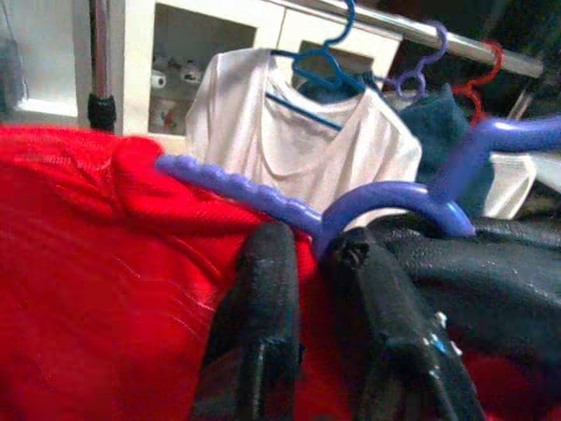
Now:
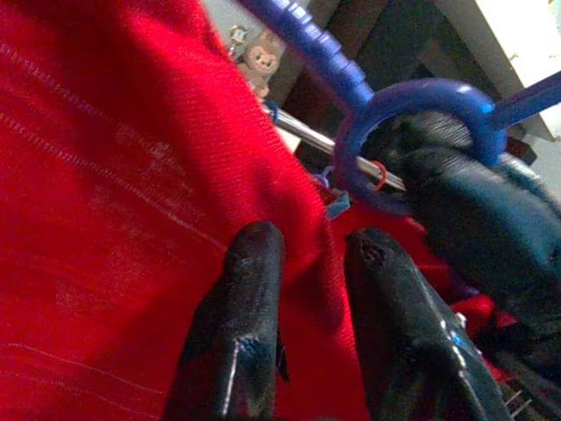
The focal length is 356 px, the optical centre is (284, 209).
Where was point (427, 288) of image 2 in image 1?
on the gripper
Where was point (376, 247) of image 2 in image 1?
on the gripper
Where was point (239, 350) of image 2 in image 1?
on the gripper
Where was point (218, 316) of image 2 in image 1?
on the gripper
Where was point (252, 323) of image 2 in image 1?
on the gripper
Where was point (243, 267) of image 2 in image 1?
on the gripper
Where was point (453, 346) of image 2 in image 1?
on the gripper
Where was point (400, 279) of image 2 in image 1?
on the gripper
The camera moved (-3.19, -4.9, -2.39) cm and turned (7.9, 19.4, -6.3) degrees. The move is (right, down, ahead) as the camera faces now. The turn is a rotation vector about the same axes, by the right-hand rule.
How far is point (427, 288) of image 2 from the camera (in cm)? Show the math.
In image 1: it moves with the camera, so can't triangulate
Depth ≈ 6.7 cm
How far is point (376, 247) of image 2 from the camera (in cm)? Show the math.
In image 1: it moves with the camera, so can't triangulate
Depth ≈ 7.9 cm
